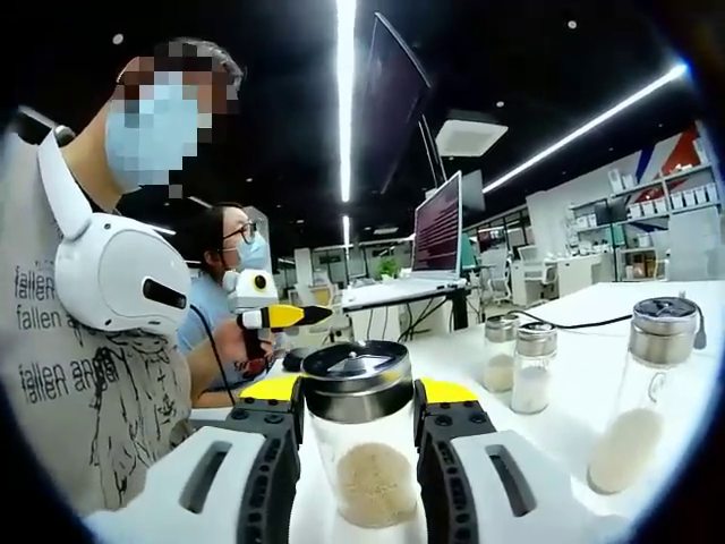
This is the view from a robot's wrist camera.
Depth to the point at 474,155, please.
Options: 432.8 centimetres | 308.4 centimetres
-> 308.4 centimetres
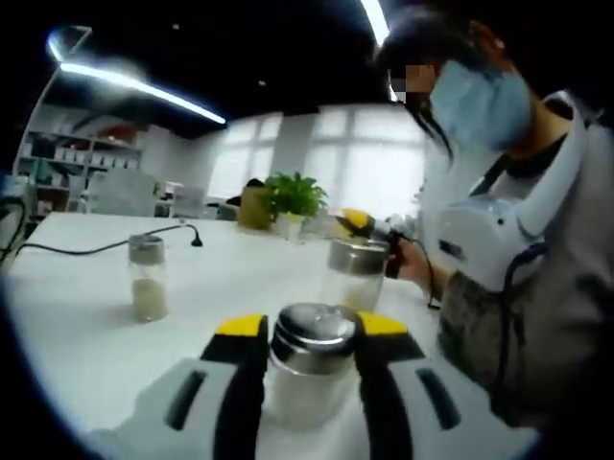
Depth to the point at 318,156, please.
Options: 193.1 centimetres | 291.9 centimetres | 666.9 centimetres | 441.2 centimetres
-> 291.9 centimetres
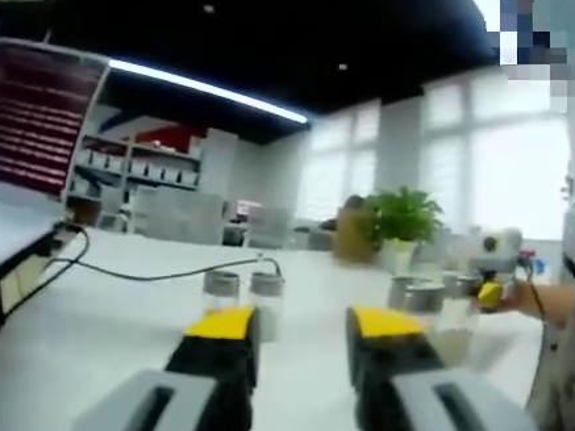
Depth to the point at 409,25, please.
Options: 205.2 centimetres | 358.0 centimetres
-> 205.2 centimetres
